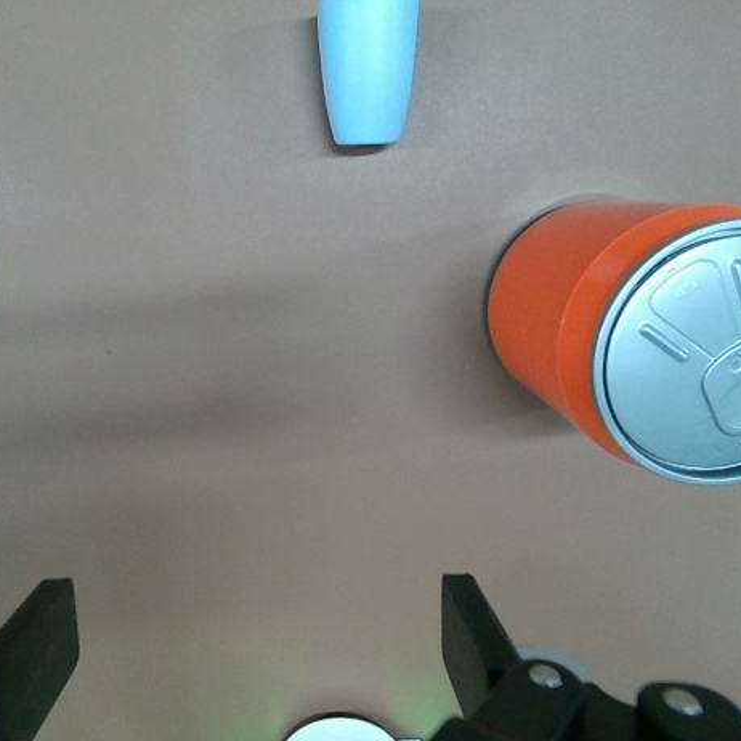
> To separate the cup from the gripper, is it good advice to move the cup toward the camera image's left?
no
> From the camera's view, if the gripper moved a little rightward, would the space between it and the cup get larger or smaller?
smaller
